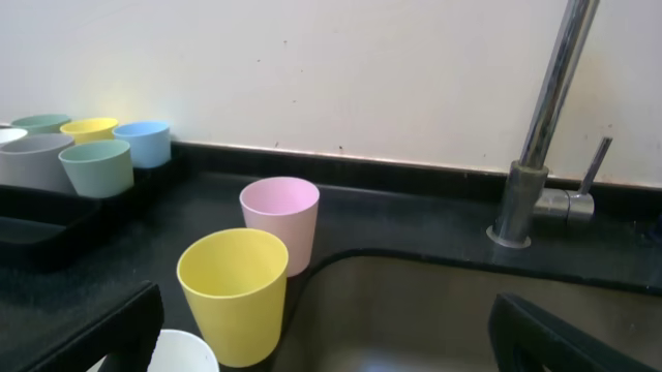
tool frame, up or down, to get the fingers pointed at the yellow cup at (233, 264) down
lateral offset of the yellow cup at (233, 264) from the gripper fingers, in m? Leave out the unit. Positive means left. +0.079
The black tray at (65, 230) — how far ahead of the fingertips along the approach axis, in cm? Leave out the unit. 19.9
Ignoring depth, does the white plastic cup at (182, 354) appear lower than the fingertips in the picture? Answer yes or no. yes
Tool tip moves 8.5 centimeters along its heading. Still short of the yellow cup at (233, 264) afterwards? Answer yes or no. yes
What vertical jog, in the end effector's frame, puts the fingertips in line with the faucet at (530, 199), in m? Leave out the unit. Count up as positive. -0.104
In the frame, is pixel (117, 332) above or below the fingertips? below
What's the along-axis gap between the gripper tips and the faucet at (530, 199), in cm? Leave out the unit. 23.8
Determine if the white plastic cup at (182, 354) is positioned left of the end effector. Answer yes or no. yes
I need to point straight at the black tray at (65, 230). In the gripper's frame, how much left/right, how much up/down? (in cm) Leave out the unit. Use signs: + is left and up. [+26.8, -12.3]
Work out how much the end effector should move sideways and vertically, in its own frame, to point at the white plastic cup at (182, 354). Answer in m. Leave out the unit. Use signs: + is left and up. [+0.078, -0.086]
